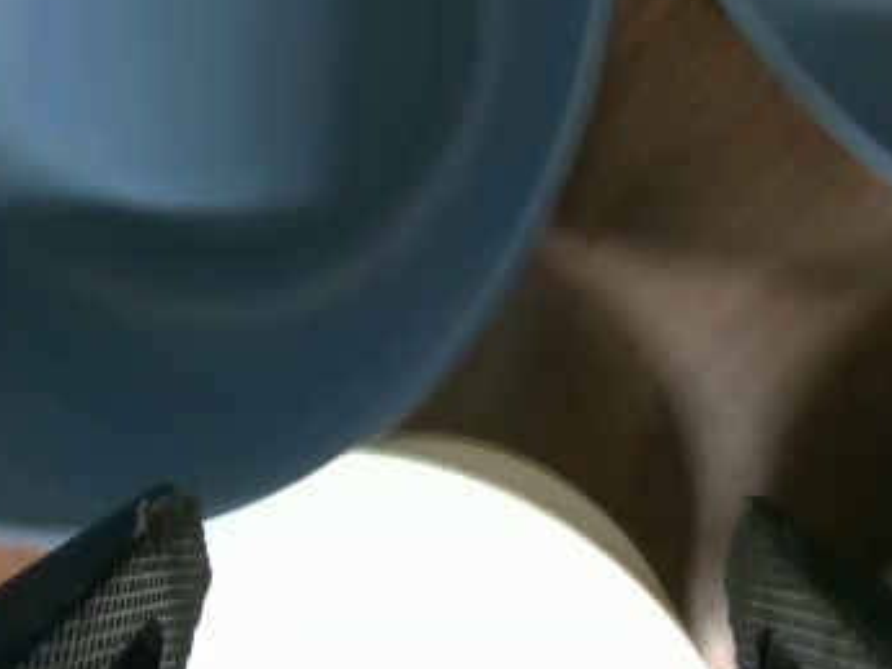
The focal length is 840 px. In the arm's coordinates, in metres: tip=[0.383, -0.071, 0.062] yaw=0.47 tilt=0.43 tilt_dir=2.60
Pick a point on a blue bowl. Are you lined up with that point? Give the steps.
Blue bowl: at (120, 63)
Where the gripper would land: (546, 409)
Error right in the image ~ -0.093 m
Error up in the image ~ 0.071 m
Image right, in the arm's axes = (cos(yaw), sin(yaw)) = (cos(0.47), sin(0.47)) = (0.892, 0.453)
Image up, in the arm's axes = (-sin(yaw), cos(yaw)) = (-0.453, 0.892)
Move = error right * image right + error up * image up = -0.093 * (0.892, 0.453) + 0.071 * (-0.453, 0.892) = (-0.115, 0.021) m
Goal = tip + move = (0.383, -0.071) + (-0.115, 0.021) = (0.268, -0.050) m
Length of the move = sqrt((-0.115)**2 + 0.021**2) = 0.117 m
Lined up (within 0.02 m)? 0.117 >= 0.02, so no
